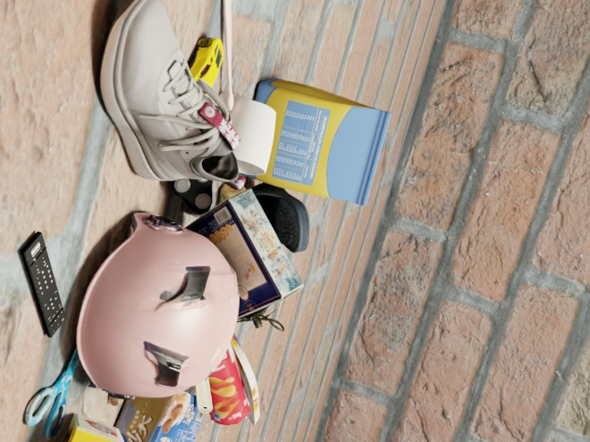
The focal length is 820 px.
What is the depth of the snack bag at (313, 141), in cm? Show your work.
Edges: (254, 98), (386, 131)
Actual size parallel to the image plane ≈ 21.4 cm
Size in pixels = √((386 − 254)² + (131 − 98)²) = 136 px
Distance = focal length × actual size / size in pixels = 820 × 21.4 / 136 = 129.0 cm
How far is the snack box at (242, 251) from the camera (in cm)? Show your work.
Edges: (218, 205), (272, 303)
Actual size parallel to the image plane ≈ 14.8 cm
Size in pixels = √((272 − 218)² + (303 − 205)²) = 112 px
Distance = focal length × actual size / size in pixels = 820 × 14.8 / 112 = 108.4 cm
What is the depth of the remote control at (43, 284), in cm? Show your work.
Edges: (27, 238), (55, 333)
Actual size parallel to the image plane ≈ 10.1 cm
Size in pixels = √((55 − 27)² + (333 − 238)²) = 99 px
Distance = focal length × actual size / size in pixels = 820 × 10.1 / 99 = 83.7 cm
